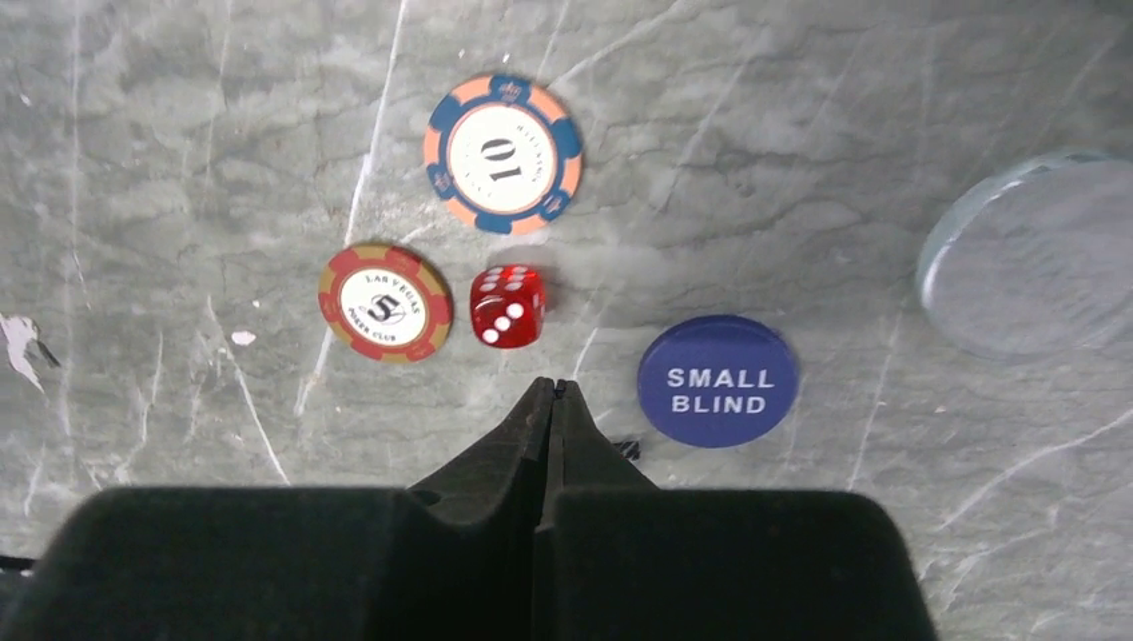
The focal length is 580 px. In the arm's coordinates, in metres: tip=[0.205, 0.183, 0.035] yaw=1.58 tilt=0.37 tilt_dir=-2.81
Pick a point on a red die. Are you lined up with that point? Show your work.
Red die: at (509, 299)
Where the gripper would land: (570, 333)
Gap right in the image ≈ -0.013 m
Gap up in the image ≈ 0.019 m
Image right, in the arm's axes = (cos(yaw), sin(yaw)) = (cos(1.58), sin(1.58)) = (-0.009, 1.000)
Image up, in the arm's axes = (-sin(yaw), cos(yaw)) = (-1.000, -0.009)
Move = gap right × image right + gap up × image up = -0.013 × (-0.009, 1.000) + 0.019 × (-1.000, -0.009) = (-0.019, -0.013) m
Goal = tip + move = (0.205, 0.183) + (-0.019, -0.013) = (0.186, 0.170) m
Length of the move = √((-0.019)² + (-0.013)²) = 0.023 m
Lined up (within 0.02 m)? 0.023 ≥ 0.02, so no
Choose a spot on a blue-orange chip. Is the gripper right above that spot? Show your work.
Blue-orange chip: at (501, 136)
Where the gripper would land: (570, 333)
Gap right in the image ≈ -0.015 m
Gap up in the image ≈ 0.058 m
Image right, in the arm's axes = (cos(yaw), sin(yaw)) = (cos(1.58), sin(1.58)) = (-0.009, 1.000)
Image up, in the arm's axes = (-sin(yaw), cos(yaw)) = (-1.000, -0.009)
Move = gap right × image right + gap up × image up = -0.015 × (-0.009, 1.000) + 0.058 × (-1.000, -0.009) = (-0.058, -0.016) m
Goal = tip + move = (0.205, 0.183) + (-0.058, -0.016) = (0.147, 0.167) m
Length of the move = √((-0.058)² + (-0.016)²) = 0.060 m
Lined up (within 0.02 m)? 0.060 ≥ 0.02, so no
